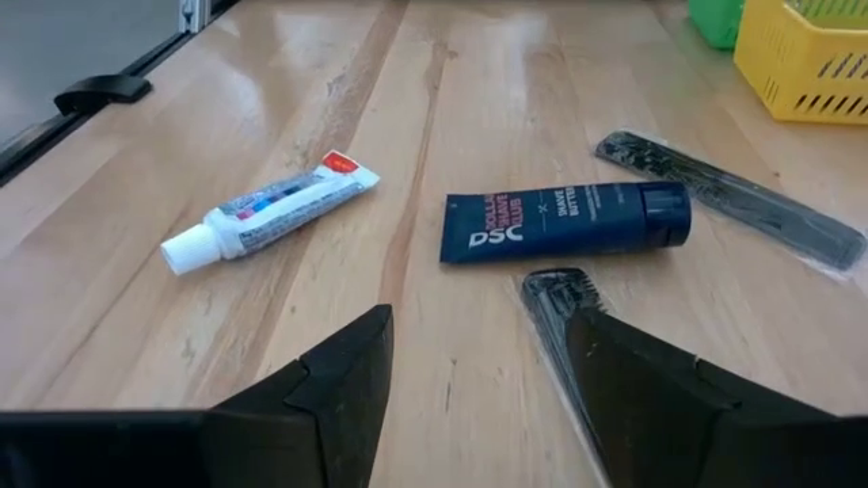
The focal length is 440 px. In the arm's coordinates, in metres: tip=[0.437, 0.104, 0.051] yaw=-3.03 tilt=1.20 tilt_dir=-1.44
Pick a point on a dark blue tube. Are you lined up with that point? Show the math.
Dark blue tube: at (619, 217)
Where the gripper would land, going straight down: (476, 426)
Offset right in the image: about 0.062 m
Offset up in the image: about 0.072 m
Image right, in the arm's axes = (cos(yaw), sin(yaw)) = (cos(-3.03), sin(-3.03)) = (-0.994, -0.111)
Image up, in the arm's axes = (-sin(yaw), cos(yaw)) = (0.111, -0.994)
Move = offset right * image right + offset up * image up = 0.062 * (-0.994, -0.111) + 0.072 * (0.111, -0.994) = (-0.054, -0.078) m
Goal = tip + move = (0.437, 0.104) + (-0.054, -0.078) = (0.383, 0.026) m
Length of the move = sqrt((-0.054)^2 + (-0.078)^2) = 0.095 m
Lined up (within 0.02 m)? 0.095 >= 0.02, so no
